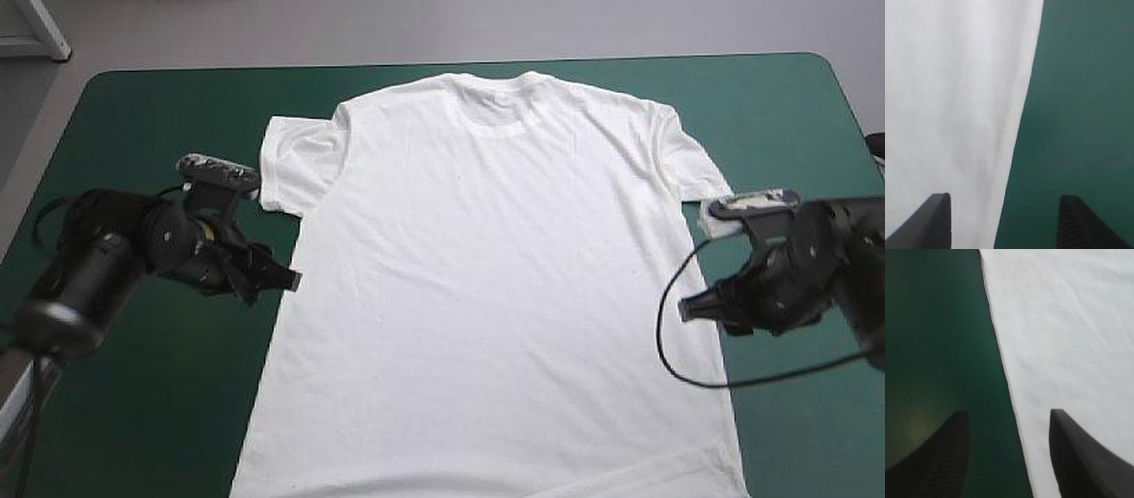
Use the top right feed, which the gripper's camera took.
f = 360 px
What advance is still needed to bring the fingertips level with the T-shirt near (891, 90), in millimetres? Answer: About 117 mm, forward only.
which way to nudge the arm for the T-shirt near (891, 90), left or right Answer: Pretty sure it's left.
